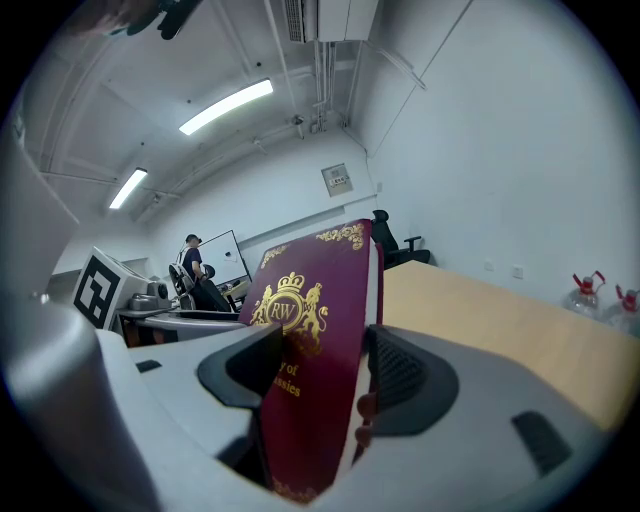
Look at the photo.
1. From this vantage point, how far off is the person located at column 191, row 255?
The person located at column 191, row 255 sits about 1.63 m away.
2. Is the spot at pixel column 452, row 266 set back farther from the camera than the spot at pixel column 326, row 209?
nope
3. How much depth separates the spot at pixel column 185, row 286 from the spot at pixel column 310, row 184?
Estimated 1.01 m.
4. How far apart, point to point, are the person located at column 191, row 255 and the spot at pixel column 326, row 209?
I'd say 2.21 m.
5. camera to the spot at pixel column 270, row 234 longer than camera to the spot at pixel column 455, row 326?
yep
